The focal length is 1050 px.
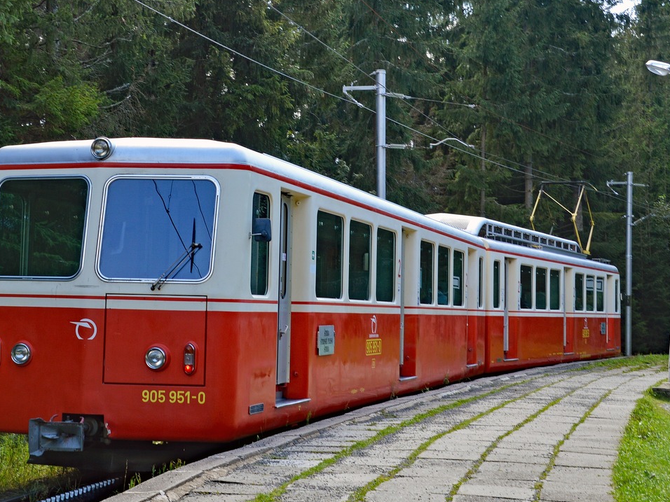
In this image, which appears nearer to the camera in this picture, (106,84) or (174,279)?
(174,279)

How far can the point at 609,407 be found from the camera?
13.1m

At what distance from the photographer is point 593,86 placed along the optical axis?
45.0m

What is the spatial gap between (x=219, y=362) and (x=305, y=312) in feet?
6.53

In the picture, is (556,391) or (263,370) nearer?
(263,370)

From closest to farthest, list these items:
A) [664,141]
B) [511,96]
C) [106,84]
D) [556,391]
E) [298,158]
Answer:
1. [556,391]
2. [106,84]
3. [298,158]
4. [511,96]
5. [664,141]

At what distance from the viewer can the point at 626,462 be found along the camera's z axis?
27.1 feet

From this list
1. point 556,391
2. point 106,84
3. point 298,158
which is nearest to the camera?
point 556,391

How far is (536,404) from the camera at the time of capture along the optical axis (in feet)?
43.3

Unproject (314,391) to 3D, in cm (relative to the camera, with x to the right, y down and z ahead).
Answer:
(-20, 140, 1041)

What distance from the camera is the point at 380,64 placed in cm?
3884

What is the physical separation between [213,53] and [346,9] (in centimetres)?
1351

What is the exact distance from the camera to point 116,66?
76.1ft

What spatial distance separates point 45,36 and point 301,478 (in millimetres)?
12636

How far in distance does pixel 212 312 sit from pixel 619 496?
3.42m

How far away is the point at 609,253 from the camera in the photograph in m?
48.9

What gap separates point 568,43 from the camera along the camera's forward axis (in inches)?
1784

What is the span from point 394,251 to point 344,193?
215 cm

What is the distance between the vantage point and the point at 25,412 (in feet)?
27.8

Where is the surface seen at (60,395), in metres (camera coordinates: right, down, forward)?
(-2.20, 1.16, 8.43)

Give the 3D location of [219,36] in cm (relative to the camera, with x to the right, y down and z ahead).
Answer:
(-298, -553, 2709)

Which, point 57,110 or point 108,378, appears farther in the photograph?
point 57,110

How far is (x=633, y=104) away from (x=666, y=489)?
57695mm
